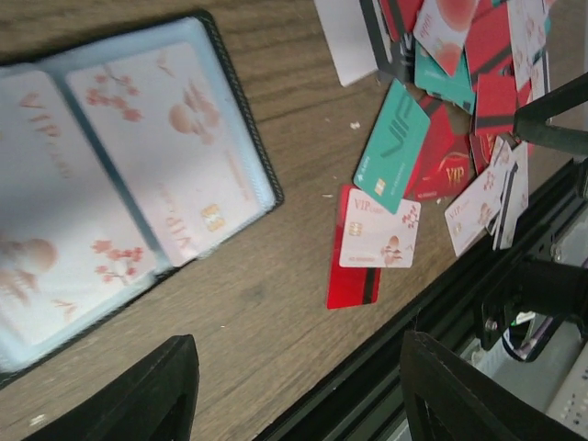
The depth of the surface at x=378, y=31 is 10 inches.
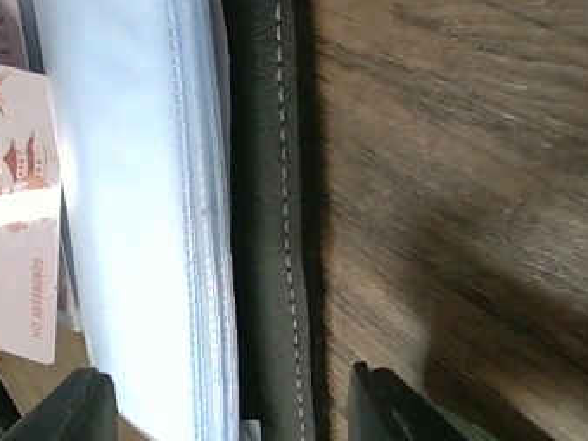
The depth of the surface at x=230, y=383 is 5 inches.
